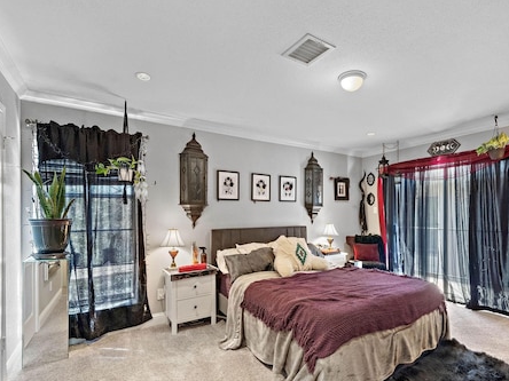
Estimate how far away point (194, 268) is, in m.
3.656
